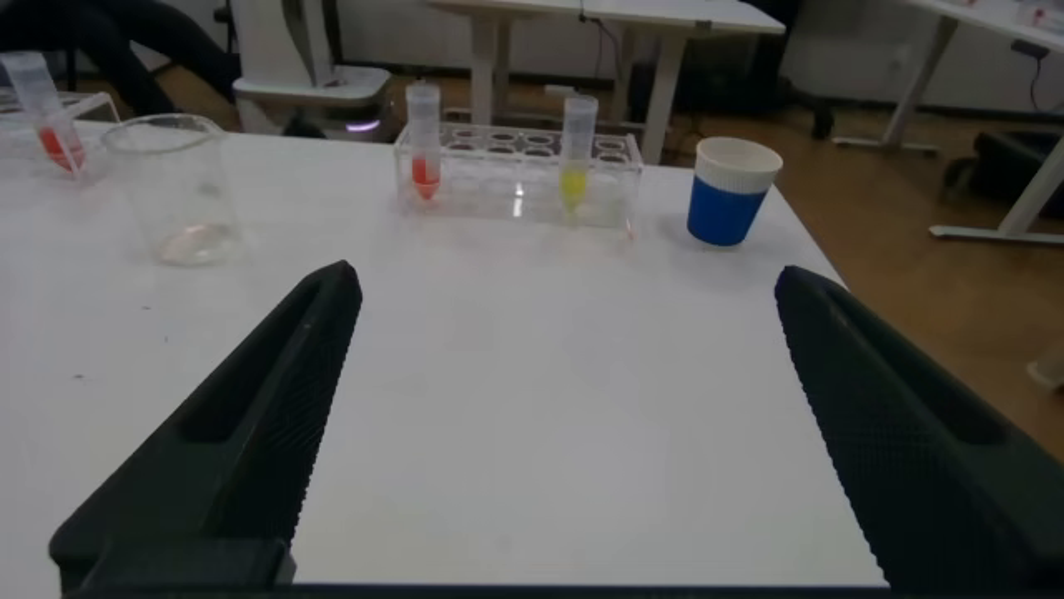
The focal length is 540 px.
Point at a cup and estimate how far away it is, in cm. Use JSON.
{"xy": [737, 165], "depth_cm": 51.8}
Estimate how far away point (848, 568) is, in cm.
29.4
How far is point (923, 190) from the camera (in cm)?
245.9
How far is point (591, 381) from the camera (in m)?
0.392
